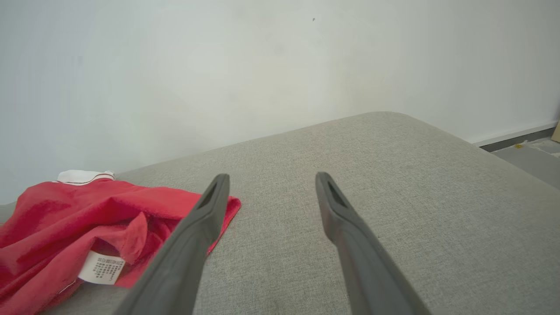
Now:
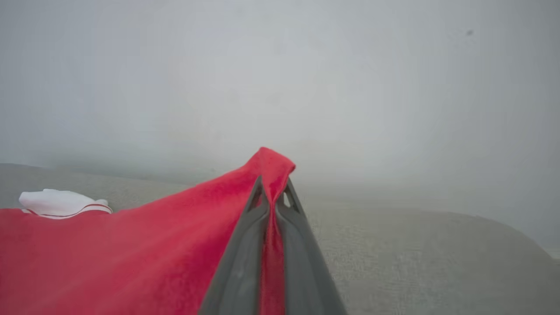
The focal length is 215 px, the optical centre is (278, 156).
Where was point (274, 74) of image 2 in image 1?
[234, 64]
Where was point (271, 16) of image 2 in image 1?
[222, 30]
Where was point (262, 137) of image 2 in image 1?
[240, 110]
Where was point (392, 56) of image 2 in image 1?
[297, 32]
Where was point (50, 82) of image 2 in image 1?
[85, 116]
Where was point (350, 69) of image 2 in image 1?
[278, 47]
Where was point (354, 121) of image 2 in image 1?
[293, 79]
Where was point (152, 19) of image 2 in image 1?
[153, 52]
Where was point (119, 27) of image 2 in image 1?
[132, 63]
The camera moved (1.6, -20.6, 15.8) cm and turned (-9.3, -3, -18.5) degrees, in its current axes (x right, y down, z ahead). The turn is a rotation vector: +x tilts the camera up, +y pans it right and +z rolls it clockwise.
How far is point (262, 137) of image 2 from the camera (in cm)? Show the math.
In image 1: (240, 110)
Lens distortion: small
With the camera's turn undone = (240, 110) rotated by (9.3, 3, 18.5) degrees = (273, 64)
Disparity in y = 64 - 137 = -73 px
Pixels from centre = 64 - 156 = -92 px
Depth = (focal length · move down - pixels from centre · move ahead) / disparity = (215 · (-20.6) - (-92) · 15.8) / (-73) = (-4429 - (-1453.6)) / (-73) = -2975.4 / (-73) = 40.8 cm
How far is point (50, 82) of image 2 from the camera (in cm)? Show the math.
In image 1: (85, 116)
Lens distortion: too large to triangulate
Estimated depth ≈ 37.6 cm
